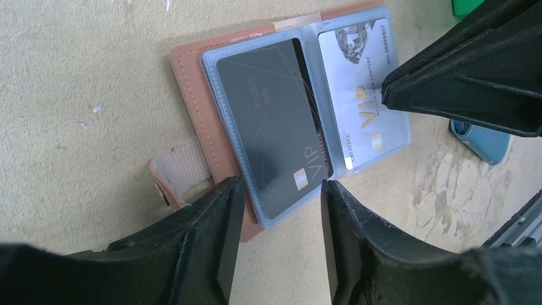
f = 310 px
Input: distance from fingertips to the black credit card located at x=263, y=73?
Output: 5.7 cm
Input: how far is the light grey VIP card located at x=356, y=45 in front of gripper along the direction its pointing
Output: 8.5 cm
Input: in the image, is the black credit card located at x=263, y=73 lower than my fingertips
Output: no
